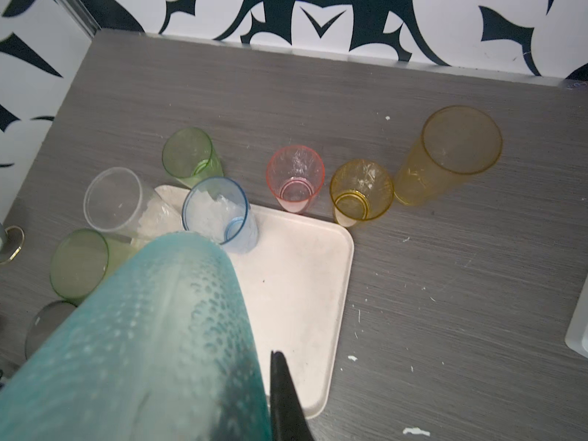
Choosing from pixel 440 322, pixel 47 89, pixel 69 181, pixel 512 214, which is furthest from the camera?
pixel 47 89

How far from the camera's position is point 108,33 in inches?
22.25

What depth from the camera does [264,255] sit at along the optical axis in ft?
1.361

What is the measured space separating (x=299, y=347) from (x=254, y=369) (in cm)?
33.3

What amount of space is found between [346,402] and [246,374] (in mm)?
364

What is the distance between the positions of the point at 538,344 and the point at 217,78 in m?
0.676

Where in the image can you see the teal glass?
(160, 344)

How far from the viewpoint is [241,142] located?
47.0cm

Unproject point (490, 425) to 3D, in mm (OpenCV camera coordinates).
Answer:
(257, 252, 348)

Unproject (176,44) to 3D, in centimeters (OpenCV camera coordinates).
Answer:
(-26.8, -37.2, 54.0)

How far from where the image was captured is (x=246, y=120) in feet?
1.574

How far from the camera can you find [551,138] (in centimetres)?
43.5

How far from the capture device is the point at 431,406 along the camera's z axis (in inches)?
14.01

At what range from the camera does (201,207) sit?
0.309 m

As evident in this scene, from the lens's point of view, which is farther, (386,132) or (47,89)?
(47,89)

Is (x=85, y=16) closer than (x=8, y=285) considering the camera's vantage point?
No

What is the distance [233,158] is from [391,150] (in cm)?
28.5

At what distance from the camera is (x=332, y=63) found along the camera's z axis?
1.626 ft
